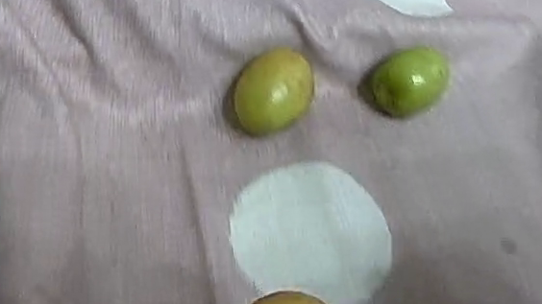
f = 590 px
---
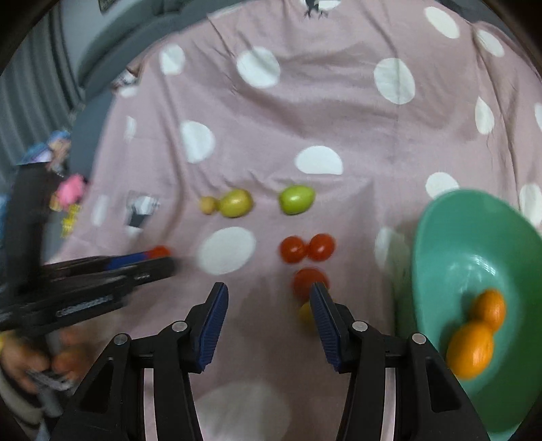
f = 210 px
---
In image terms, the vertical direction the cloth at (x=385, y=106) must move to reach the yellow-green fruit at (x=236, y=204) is down.
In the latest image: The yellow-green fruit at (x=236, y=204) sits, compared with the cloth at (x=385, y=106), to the left in the photo.
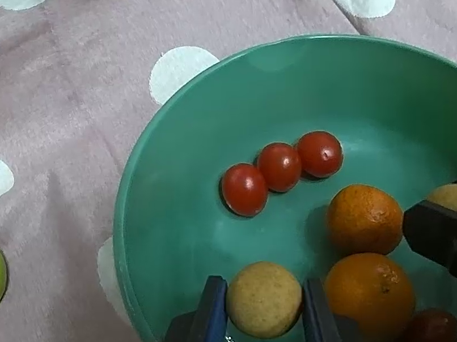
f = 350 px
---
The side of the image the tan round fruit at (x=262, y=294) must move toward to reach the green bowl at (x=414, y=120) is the right.
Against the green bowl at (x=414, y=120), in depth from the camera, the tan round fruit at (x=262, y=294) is closer.
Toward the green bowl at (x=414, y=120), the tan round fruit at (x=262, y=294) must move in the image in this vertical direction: up.
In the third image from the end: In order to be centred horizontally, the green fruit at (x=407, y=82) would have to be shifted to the left.
